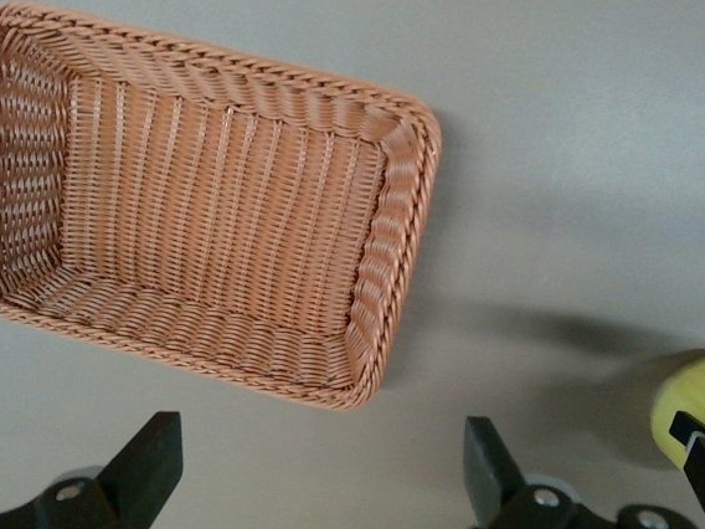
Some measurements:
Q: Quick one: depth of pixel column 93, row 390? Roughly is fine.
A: 47 centimetres
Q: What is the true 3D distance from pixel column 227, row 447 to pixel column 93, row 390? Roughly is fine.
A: 14 centimetres
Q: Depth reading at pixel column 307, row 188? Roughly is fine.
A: 40 centimetres
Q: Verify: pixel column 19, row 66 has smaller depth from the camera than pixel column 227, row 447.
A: Yes
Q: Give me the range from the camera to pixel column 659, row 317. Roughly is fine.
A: 41 centimetres
